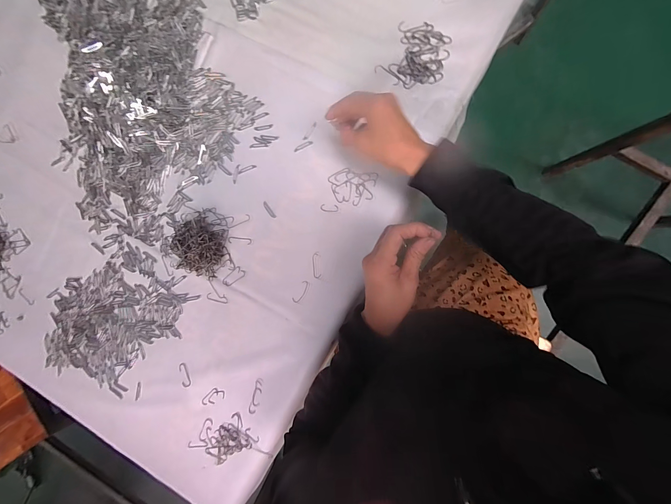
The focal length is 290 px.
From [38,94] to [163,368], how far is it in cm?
55.9

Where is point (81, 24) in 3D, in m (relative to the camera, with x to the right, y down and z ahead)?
(-0.460, -0.411, 0.524)

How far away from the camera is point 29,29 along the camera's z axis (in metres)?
0.543

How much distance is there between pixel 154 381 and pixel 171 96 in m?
0.505

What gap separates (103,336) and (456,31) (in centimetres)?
79.2

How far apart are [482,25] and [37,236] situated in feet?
2.831

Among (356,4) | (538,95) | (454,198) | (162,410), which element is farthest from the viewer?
(538,95)

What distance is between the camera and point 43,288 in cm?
56.3

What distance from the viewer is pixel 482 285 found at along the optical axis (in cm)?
48.8

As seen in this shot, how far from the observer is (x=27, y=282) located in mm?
569

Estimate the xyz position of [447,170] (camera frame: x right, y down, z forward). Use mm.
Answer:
(125, -90, 323)

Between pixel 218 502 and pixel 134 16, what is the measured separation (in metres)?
0.879

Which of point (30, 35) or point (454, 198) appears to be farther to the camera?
point (30, 35)

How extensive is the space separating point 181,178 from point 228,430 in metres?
0.450

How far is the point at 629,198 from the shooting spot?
1082 millimetres

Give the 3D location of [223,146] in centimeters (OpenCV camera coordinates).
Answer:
(-19.3, -18.1, 49.9)

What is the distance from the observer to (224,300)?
0.506 meters

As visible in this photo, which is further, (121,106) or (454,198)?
(121,106)

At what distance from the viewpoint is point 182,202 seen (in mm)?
515

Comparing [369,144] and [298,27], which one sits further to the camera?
[298,27]

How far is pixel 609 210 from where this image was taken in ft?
3.690

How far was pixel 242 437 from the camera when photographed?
0.504 meters

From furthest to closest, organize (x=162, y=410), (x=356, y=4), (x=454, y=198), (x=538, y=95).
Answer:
1. (x=538, y=95)
2. (x=162, y=410)
3. (x=356, y=4)
4. (x=454, y=198)
